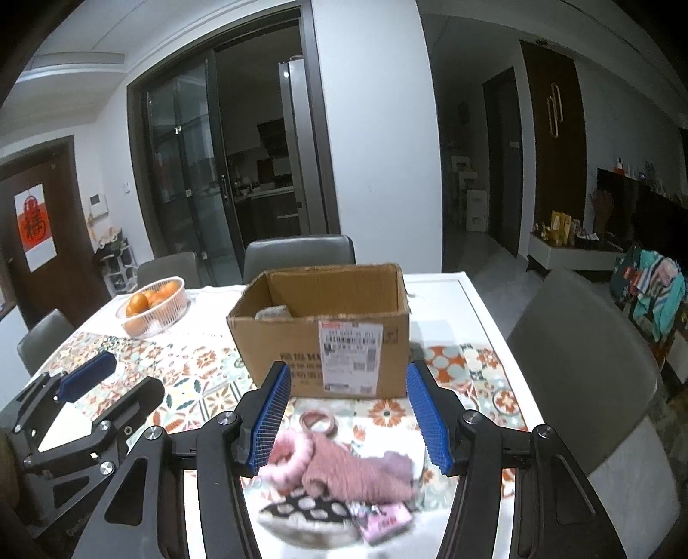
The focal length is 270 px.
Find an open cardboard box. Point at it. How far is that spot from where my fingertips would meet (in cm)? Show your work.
Where the fingertips would meet: at (350, 369), depth ≈ 12.9 cm
Open cardboard box: at (327, 327), depth ≈ 29.9 cm
Forward = object depth - fingertip depth = 29.9 - 12.9 = 17.0 cm
Right of the fingertips ≈ -2.5 cm
Down from the fingertips ≈ -0.1 cm
Distance = sqrt(forward^2 + right^2 + down^2) = sqrt(17.0^2 + (-2.5)^2 + (-0.1)^2) = 17.2 cm
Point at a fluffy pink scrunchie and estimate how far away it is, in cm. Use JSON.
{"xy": [286, 462], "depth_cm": 25.2}
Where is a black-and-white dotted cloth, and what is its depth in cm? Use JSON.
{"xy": [305, 514], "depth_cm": 18.4}
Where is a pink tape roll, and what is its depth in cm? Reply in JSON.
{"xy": [318, 422], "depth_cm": 33.8}
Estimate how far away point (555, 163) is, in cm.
159.3
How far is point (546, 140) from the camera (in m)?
1.518
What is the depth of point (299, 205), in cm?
168.1
